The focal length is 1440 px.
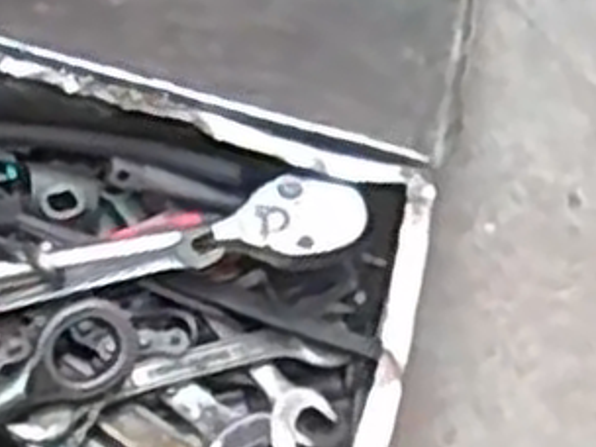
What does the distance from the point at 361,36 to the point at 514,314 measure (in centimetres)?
18.1

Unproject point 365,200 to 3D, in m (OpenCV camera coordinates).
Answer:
(0.033, -0.011, 0.728)

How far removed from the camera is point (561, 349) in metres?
0.82

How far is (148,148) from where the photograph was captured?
73.9 centimetres

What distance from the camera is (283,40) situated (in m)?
0.82

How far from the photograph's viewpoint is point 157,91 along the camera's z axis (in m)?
0.73

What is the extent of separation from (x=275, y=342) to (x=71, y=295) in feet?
0.36

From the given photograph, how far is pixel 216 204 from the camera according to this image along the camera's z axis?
0.74m

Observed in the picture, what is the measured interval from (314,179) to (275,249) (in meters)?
0.04

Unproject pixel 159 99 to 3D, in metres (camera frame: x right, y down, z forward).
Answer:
(-0.070, -0.063, 0.732)

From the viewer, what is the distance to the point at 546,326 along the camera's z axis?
32.68 inches

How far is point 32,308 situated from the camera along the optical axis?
68.2 centimetres

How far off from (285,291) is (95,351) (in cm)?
11.4

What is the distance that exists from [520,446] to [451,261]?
0.11 meters

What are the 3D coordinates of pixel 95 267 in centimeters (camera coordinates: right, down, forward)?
(-9.7, 2.1, 68.8)

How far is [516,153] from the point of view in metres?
0.89

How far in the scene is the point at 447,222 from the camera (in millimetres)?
853

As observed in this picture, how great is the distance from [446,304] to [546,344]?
58 mm
